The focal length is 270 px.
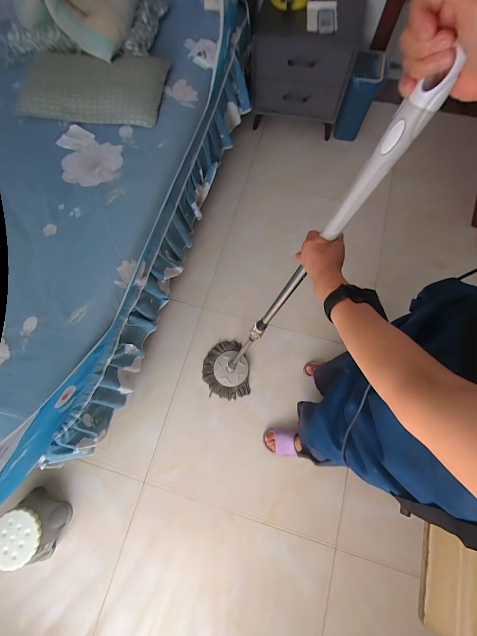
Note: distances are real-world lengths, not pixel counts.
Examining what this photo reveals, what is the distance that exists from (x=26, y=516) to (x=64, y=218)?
1039 millimetres

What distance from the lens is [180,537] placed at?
3.368ft

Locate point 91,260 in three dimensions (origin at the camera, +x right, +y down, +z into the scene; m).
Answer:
(-0.491, -0.191, 0.901)

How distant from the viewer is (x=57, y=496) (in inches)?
41.22

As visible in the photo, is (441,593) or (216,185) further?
(216,185)

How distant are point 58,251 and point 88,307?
0.828ft

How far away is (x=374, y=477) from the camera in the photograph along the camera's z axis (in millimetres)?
434

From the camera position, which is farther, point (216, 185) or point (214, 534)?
point (216, 185)

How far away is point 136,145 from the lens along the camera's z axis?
40.59 inches

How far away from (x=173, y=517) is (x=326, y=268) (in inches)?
44.13

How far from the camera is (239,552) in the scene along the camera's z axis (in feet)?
3.30

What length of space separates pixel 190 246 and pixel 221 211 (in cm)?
28.7

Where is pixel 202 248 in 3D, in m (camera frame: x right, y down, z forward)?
(-0.174, -0.339, 1.313)

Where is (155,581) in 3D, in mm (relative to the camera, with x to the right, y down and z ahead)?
(-303, 964, 992)

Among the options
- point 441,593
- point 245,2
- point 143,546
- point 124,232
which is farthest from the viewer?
point 245,2

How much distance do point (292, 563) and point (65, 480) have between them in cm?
92.2

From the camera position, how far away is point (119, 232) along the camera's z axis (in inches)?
36.16

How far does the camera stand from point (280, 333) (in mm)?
1244

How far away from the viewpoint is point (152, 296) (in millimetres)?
1092

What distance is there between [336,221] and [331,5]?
5.125ft

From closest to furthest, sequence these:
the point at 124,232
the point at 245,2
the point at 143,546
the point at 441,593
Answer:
the point at 441,593
the point at 124,232
the point at 143,546
the point at 245,2

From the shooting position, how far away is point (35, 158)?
103.5 centimetres

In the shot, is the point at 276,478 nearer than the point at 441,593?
No
